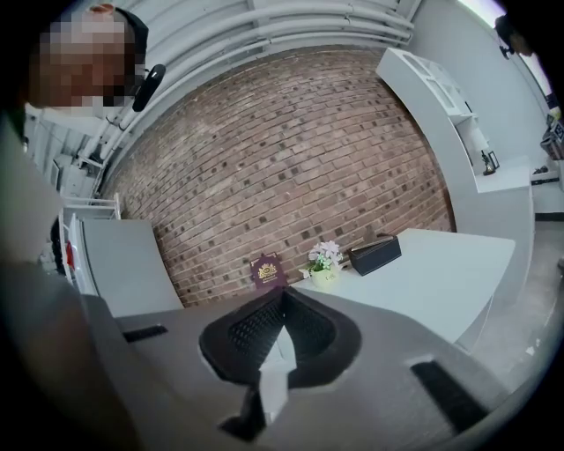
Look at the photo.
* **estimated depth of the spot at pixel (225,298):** 757 mm
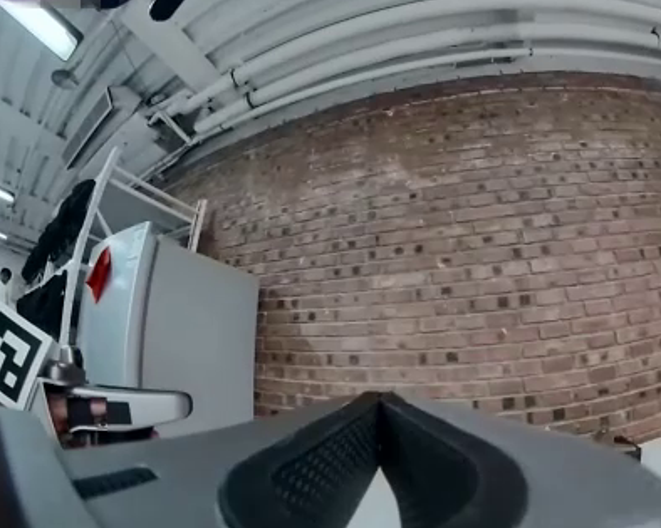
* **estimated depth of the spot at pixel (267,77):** 1282 mm
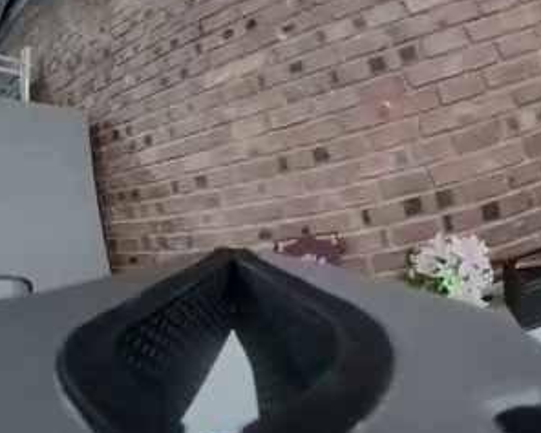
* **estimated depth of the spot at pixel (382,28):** 549 mm
